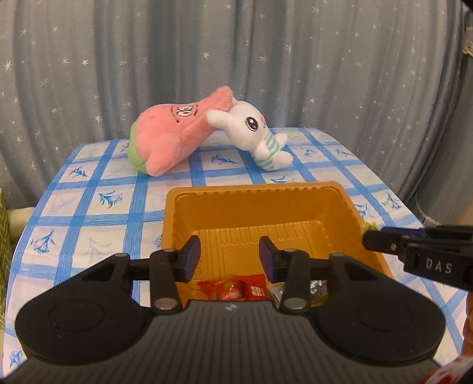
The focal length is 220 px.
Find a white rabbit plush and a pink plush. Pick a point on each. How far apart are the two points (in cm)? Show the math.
White rabbit plush: pixel (244, 124), depth ≈ 38.8 cm
Pink plush: pixel (168, 132), depth ≈ 38.6 cm
Gap across the image ≈ 13.9 cm
Depth gap = 38.8 − 38.6 = 0.2 cm
Total distance = √(gap across the image² + depth gap²) = √(13.9² + 0.2²) = 13.9 cm
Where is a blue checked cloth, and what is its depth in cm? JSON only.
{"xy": [99, 208], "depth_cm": 35.4}
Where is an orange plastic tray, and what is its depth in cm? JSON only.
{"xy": [312, 218], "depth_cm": 35.2}
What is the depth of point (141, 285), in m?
0.25
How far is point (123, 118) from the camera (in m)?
0.58
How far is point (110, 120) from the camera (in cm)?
57.6
